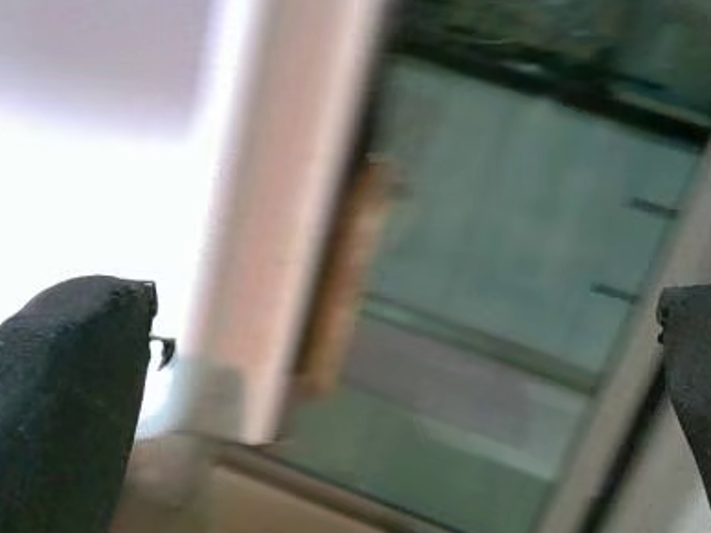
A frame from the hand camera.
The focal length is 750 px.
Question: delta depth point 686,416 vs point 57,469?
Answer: 2.3 centimetres

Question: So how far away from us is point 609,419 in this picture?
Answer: 102.7 centimetres

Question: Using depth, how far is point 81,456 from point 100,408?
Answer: 0.6 centimetres

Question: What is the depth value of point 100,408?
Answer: 8.1 centimetres

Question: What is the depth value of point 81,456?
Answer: 7.7 centimetres

